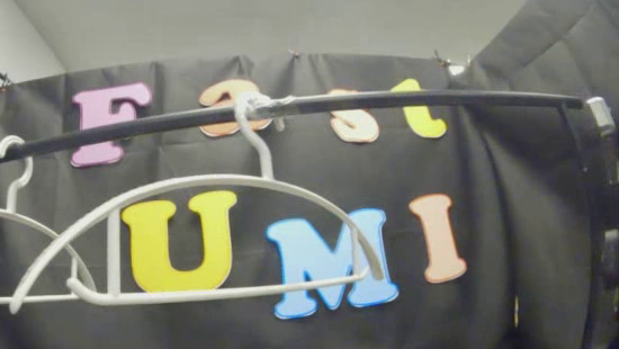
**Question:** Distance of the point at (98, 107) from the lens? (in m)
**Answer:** 1.082 m

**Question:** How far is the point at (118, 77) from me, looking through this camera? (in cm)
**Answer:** 117.8 cm

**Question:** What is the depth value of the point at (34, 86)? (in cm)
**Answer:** 107.5 cm

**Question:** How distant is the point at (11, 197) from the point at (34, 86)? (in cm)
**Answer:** 117.4 cm

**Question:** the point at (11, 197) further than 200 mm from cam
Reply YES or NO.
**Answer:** YES

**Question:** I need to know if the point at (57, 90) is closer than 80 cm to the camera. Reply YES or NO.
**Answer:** NO

